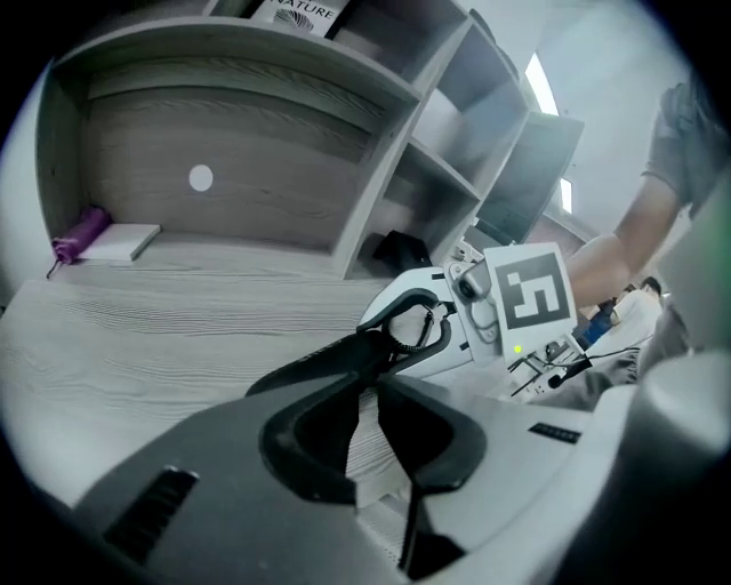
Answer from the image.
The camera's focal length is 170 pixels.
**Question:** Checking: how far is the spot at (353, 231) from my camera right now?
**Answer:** Estimated at 319 mm.

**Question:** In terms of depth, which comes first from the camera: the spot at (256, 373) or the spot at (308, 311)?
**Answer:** I'd say the spot at (256, 373).

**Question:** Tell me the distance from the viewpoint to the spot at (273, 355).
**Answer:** It's roughly 178 mm from the lens.

